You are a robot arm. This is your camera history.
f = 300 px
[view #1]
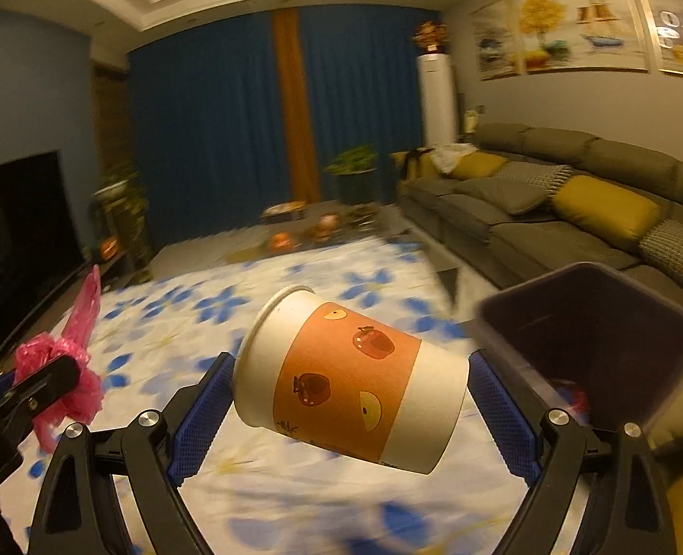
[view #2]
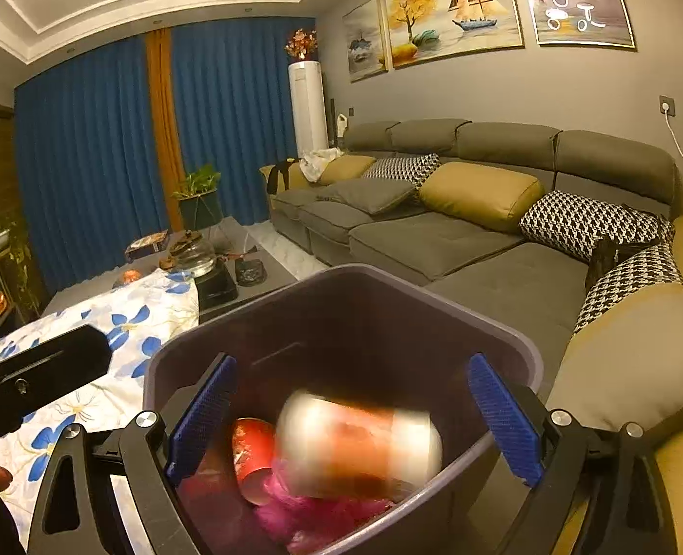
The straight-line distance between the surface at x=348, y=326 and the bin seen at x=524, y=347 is 0.2 metres.
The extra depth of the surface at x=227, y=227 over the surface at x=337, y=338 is 1.3 metres.
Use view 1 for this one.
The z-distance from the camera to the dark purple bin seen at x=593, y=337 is 0.3 metres.
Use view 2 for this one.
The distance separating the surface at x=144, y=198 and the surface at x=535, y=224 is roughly 3.2 metres.
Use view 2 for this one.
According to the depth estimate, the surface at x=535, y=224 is 1.0 metres from the camera.
